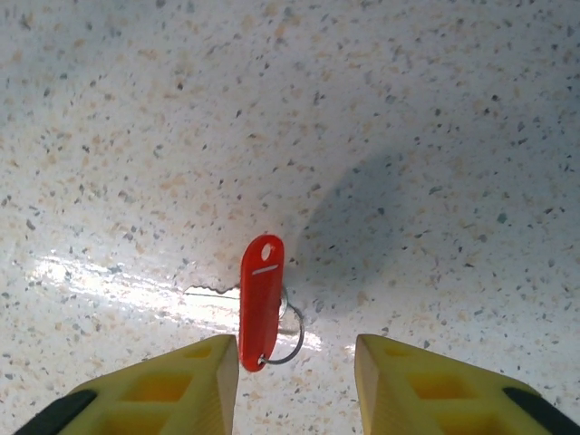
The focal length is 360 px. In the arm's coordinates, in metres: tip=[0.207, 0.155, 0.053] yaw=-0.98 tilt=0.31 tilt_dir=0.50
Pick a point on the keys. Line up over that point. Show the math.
Keys: at (261, 304)
Where the gripper would land: (292, 294)
Offset right in the image ≈ -0.011 m
Offset up in the image ≈ 0.003 m
Image right, in the arm's axes = (cos(yaw), sin(yaw)) = (cos(-0.98), sin(-0.98)) = (0.557, -0.830)
Image up, in the arm's axes = (-sin(yaw), cos(yaw)) = (0.830, 0.557)
Move = offset right × image right + offset up × image up = -0.011 × (0.557, -0.830) + 0.003 × (0.830, 0.557) = (-0.004, 0.011) m
New position = tip + move = (0.207, 0.155) + (-0.004, 0.011) = (0.203, 0.166) m
Length of the move = √((-0.004)² + 0.011²) = 0.012 m
Lined up before moving (within 0.02 m)? 0.012 < 0.02, so yes
